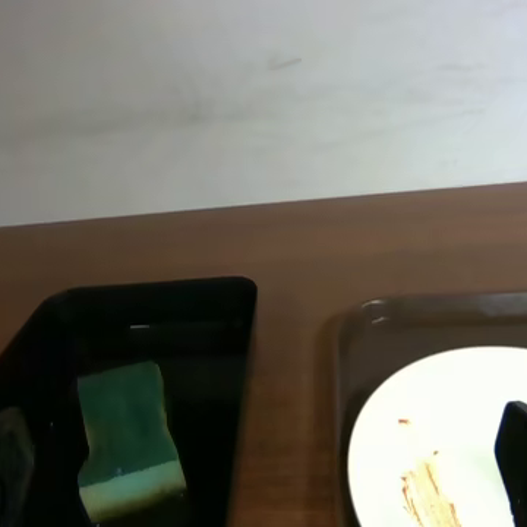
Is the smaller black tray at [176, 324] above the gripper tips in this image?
yes
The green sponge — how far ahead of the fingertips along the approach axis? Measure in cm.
10.5 centimetres
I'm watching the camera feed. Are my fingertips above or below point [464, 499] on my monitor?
above
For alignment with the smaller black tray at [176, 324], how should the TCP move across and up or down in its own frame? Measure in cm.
7.8 centimetres left, 15.6 centimetres down
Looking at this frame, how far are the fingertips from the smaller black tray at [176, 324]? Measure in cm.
32.6 centimetres
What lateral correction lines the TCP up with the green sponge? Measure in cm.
7.1 centimetres left
